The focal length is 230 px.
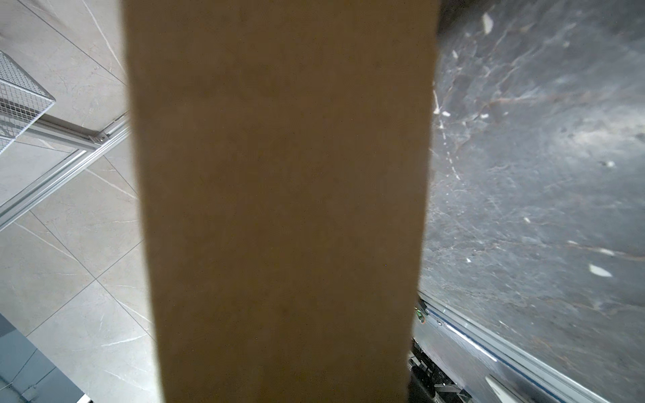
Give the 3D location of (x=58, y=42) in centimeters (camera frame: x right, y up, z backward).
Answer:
(-46.2, 27.9, -42.0)

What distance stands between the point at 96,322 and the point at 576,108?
1.062m

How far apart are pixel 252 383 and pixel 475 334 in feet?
1.272

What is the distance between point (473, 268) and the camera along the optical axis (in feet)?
0.721

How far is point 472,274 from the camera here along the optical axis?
22.6 cm

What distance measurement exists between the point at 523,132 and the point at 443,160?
5.4cm

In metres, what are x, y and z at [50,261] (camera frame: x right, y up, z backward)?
(-0.778, -0.168, -0.683)

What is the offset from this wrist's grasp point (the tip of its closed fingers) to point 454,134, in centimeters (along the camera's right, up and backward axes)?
(9.1, 8.9, -4.4)

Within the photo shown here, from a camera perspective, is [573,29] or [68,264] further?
[68,264]

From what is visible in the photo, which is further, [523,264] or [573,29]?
[523,264]

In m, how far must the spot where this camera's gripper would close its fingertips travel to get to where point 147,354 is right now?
0.926

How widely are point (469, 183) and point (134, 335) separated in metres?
0.973

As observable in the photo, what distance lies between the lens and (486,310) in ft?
0.826

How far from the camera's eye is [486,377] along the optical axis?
0.394 m

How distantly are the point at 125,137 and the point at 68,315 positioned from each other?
0.545m

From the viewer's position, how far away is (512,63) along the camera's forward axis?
9.3 centimetres

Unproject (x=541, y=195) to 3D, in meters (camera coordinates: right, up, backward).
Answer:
(0.123, 0.003, -0.119)

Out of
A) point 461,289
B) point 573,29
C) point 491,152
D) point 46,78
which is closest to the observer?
point 573,29

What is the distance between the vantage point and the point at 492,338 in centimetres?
28.6

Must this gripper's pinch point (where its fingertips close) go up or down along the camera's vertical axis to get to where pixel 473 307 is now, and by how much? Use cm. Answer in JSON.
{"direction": "down", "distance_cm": 7.0}

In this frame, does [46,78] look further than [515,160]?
Yes

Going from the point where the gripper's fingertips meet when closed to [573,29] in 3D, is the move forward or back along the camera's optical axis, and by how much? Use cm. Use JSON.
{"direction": "back", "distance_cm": 1.9}

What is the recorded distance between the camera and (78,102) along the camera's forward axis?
1.790 feet

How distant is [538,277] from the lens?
157 millimetres

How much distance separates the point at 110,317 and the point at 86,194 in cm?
37.0

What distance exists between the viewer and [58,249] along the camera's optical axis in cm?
68.5

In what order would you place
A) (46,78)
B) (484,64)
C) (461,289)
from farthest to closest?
(46,78) → (461,289) → (484,64)
